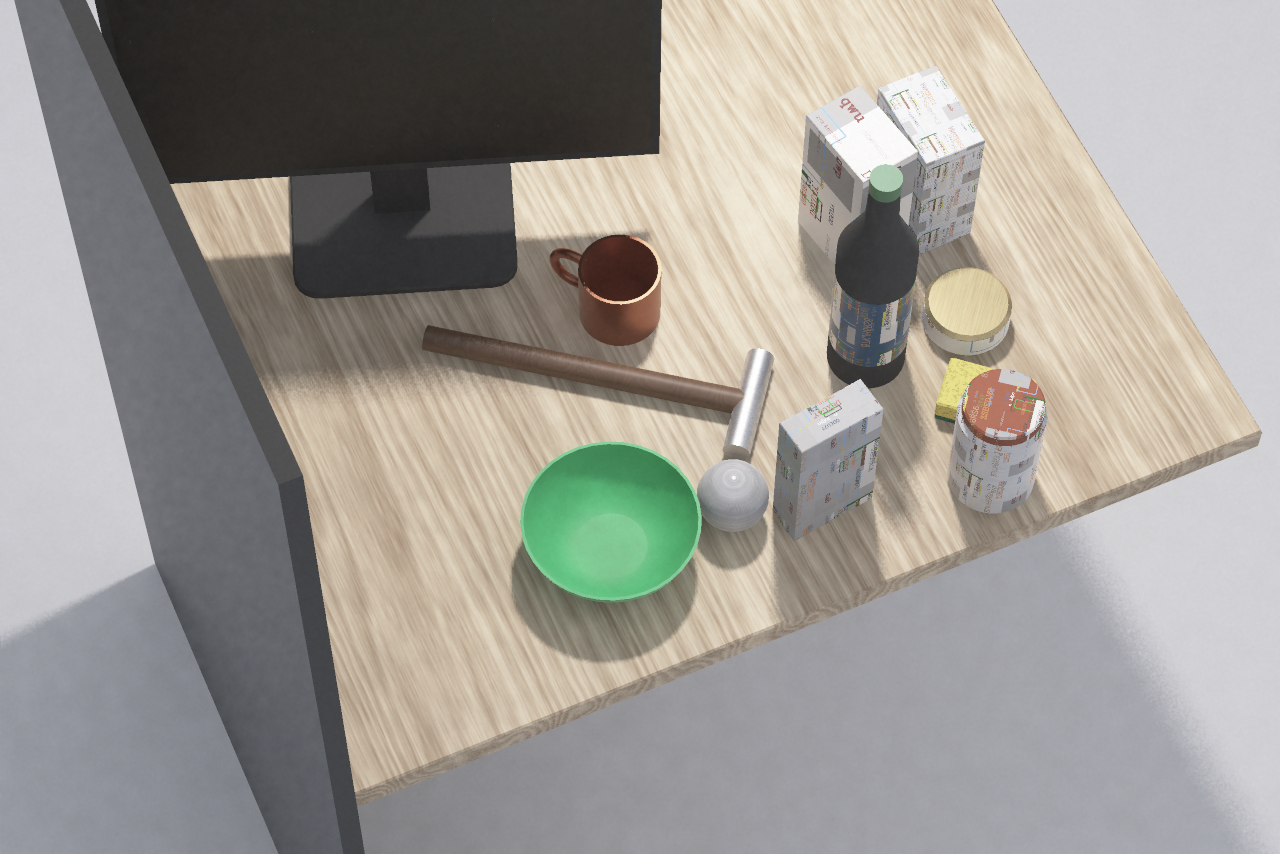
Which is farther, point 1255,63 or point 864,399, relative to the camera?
point 1255,63

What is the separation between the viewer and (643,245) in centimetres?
328.9

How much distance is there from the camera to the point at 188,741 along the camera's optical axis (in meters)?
4.00

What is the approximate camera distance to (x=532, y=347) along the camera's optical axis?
328.8 centimetres

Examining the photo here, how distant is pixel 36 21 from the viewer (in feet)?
9.95

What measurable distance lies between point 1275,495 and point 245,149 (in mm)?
1511

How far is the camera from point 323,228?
3373mm

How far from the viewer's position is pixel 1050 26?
4.53 metres

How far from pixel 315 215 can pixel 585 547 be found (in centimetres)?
45.7

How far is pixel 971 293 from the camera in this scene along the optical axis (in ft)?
10.85

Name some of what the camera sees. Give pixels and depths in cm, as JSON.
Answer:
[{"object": "ball", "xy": [733, 495], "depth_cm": 316.0}, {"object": "box", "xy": [826, 459], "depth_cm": 310.5}]

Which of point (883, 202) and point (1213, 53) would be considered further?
point (1213, 53)

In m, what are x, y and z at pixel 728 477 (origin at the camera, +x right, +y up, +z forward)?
(0.082, -0.047, 3.165)

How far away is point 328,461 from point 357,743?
0.30 m

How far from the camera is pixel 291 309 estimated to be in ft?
10.95

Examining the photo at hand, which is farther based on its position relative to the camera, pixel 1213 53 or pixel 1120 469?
pixel 1213 53

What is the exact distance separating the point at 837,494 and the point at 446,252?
476 mm

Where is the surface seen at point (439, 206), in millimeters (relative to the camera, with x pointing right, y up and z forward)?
(-199, 218, 3386)
